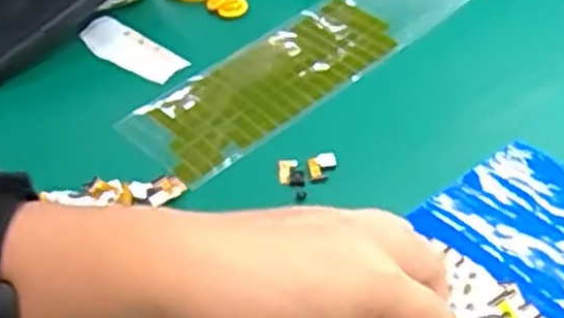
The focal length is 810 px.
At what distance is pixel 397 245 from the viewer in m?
0.321

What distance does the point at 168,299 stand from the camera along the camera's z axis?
10.89 inches

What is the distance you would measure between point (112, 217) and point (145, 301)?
0.035 m

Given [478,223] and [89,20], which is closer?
[478,223]

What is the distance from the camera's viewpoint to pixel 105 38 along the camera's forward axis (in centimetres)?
52.7

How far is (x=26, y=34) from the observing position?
19.83 inches

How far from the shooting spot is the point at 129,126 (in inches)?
18.87

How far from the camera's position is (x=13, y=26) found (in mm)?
506

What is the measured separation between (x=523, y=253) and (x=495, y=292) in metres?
0.031

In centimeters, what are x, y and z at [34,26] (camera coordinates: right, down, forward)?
(-15.8, -8.5, 50.8)

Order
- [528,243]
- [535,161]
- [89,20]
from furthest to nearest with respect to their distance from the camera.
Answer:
[89,20] → [535,161] → [528,243]

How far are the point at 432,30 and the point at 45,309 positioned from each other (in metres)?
0.347

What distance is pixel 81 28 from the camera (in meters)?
0.525

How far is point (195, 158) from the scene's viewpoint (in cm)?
45.4

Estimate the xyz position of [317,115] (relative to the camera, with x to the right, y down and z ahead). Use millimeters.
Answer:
(20, -26, 478)

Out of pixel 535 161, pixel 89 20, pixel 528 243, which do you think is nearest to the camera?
pixel 528 243

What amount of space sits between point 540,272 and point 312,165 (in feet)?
0.420

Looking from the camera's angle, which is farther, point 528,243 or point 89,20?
point 89,20

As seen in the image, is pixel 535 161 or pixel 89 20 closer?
pixel 535 161

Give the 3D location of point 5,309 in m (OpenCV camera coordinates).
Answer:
(-0.096, 0.052, 0.276)

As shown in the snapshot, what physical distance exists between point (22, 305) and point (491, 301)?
217 mm

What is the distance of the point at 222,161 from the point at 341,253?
0.571 feet

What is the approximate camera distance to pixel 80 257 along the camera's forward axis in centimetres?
27.9
